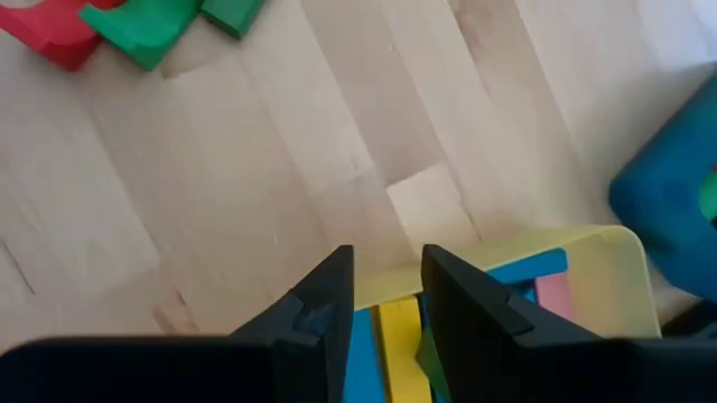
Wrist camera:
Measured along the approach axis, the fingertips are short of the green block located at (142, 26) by 12 cm.
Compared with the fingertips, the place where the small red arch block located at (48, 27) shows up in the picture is higher.
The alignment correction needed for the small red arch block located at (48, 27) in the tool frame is 17 cm left and 7 cm up.
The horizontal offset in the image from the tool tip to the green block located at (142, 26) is 13 cm left.
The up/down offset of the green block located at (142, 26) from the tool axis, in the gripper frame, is 7 cm up.
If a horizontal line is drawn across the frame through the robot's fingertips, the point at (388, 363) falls below it.
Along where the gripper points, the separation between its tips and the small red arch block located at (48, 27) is 11 cm.
